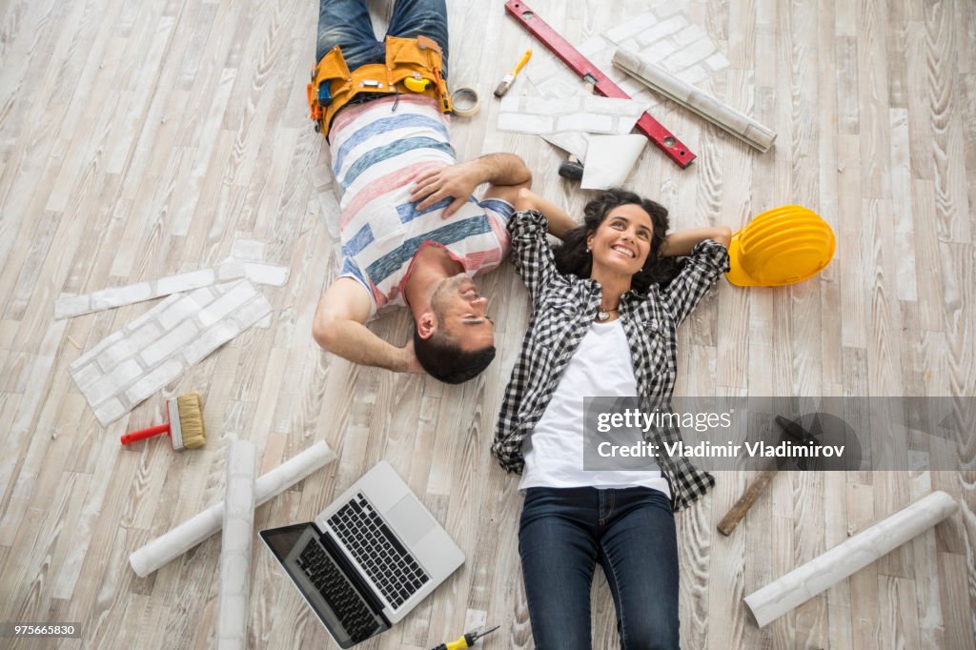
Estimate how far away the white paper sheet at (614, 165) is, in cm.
231.4
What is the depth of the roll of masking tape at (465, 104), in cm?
250.0
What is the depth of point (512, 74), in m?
2.484
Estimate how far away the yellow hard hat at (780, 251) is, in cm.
202.3
